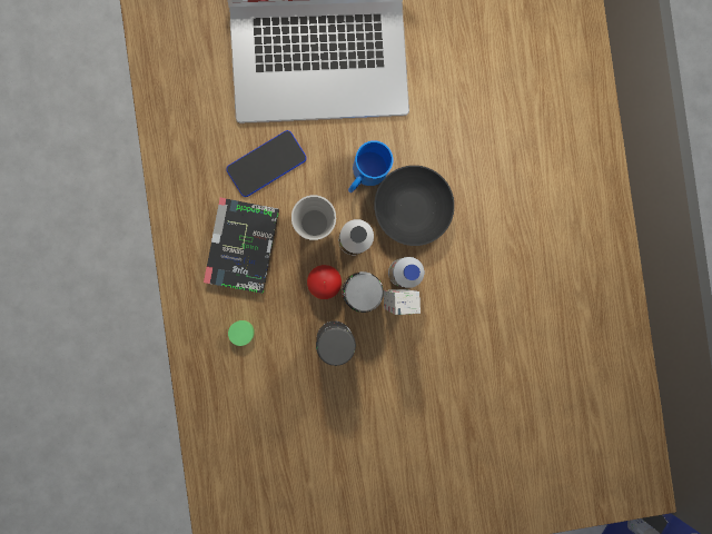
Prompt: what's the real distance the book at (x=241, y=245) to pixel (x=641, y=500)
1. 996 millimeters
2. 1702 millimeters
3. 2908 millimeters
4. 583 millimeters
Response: 1

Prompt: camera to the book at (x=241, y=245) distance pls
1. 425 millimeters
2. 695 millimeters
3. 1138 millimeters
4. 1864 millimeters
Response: 3

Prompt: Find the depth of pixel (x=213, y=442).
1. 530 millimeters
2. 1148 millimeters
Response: 2

